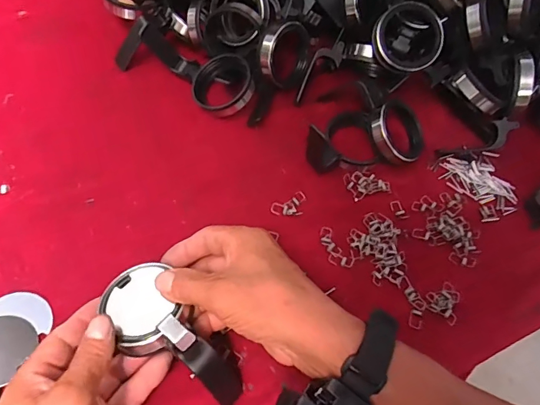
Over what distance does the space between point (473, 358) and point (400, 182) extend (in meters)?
0.19

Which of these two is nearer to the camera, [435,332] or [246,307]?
[246,307]

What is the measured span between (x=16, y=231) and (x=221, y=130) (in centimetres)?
22.9

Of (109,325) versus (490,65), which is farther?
(490,65)

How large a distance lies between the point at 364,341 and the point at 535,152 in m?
0.41

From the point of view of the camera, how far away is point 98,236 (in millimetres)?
421

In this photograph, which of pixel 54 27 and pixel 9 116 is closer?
pixel 9 116

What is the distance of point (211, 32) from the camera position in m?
0.50

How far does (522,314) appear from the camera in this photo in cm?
41.5

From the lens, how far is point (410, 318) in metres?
0.41

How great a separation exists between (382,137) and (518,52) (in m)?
0.17

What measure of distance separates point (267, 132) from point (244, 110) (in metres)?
0.04

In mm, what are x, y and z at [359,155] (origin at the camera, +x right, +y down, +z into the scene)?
(101, -53, 495)

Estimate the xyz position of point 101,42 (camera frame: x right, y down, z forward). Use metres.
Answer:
(-0.214, -0.204, 0.552)

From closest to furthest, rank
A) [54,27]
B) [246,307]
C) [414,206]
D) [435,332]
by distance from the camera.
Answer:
[246,307] → [435,332] → [414,206] → [54,27]

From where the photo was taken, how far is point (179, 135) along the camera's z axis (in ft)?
1.58

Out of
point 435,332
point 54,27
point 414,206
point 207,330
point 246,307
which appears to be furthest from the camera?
point 54,27

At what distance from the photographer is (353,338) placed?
0.28m

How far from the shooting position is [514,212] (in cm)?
47.1

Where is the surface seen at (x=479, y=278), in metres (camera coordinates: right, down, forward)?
(0.203, 0.073, 0.427)

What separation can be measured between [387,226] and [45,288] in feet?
1.08

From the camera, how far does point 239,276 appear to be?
30.2cm

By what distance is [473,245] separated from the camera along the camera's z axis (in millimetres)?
443
